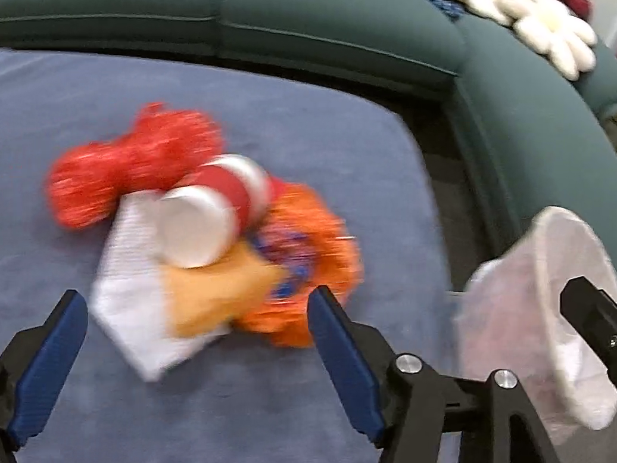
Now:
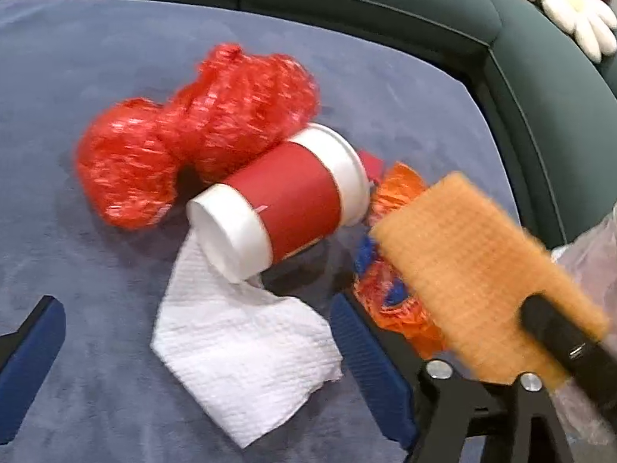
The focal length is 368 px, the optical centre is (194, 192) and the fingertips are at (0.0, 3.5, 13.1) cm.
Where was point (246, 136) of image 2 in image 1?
[161, 169]
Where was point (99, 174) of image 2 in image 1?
[61, 195]
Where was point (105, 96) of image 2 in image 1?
[74, 139]
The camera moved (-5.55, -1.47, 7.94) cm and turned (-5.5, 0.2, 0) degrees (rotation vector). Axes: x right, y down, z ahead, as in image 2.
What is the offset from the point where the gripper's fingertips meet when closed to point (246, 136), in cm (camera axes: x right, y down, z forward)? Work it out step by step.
Match in image 1: (161, 169)
Lens distortion: small
Without the rotation = (161, 169) rotated by (5.5, -0.2, 0) degrees = (159, 133)
Shift in x = 159 - 246 = -87 px
Pixels from centre = 159 - 194 = -35 px
Depth = (focal length × move right - pixels from centre × move ahead) / shift = (368 × (-5.55) - (-35) × 7.94) / (-87) = (-2042.4 - (-277.9)) / (-87) = -1764.5 / (-87) = 20.3 cm
Right of the camera = (x - centre x) × depth / focal length = (246 - 194) × 20.3 / 368 = 2.9 cm
Down from the camera = (y - centre y) × depth / focal length = (136 - 192) × 20.3 / 368 = -3.1 cm
Offset = (right, down, depth) - fingertips = (2.9, -3.1, 20.3) - (0.0, 3.5, 13.1) = (2.9, -6.6, 7.2) cm
If I closed now, would that point be between the fingertips? no
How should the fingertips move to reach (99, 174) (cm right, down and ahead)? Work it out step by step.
Match in image 1: (61, 195)
Lens distortion: too large to triangulate
Estimated depth ≈ 20.8 cm
Right of the camera = (x - centre x) × depth / focal length = (99 - 194) × 20.8 / 368 = -5.4 cm
Down from the camera = (y - centre y) × depth / focal length = (174 - 192) × 20.8 / 368 = -1.0 cm
Offset = (right, down, depth) - fingertips = (-5.4, -1.0, 20.8) - (0.0, 3.5, 13.1) = (-5.4, -4.5, 7.7) cm
If I closed now, would that point be between the fingertips? no
